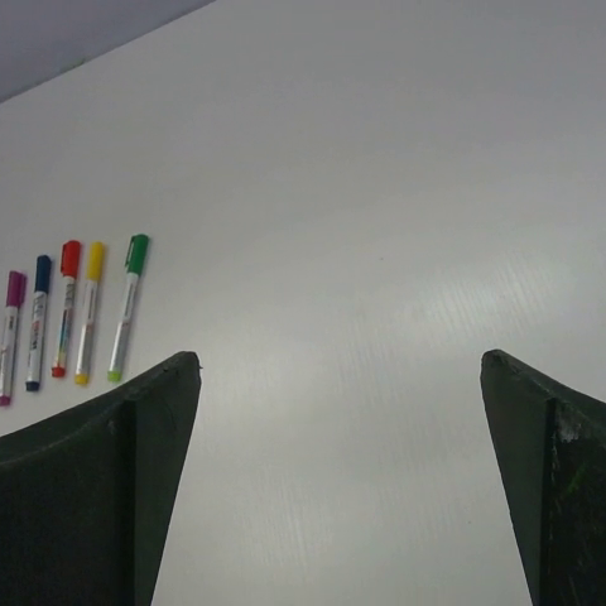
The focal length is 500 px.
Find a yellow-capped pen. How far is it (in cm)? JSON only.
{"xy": [97, 249], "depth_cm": 47.9}
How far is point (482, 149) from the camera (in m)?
0.398
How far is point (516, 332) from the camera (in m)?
0.338
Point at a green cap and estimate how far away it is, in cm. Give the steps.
Pixel: (139, 243)
Opposite edges: (132, 272), (141, 233)
Apparent size = √((141 - 132)² + (272 - 233)²) = 40 px
Real size ≈ 3.8 cm
Depth = focal length · real size / apparent size = 500 · 3.8 / 40 = 47.5 cm
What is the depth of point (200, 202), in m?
0.470
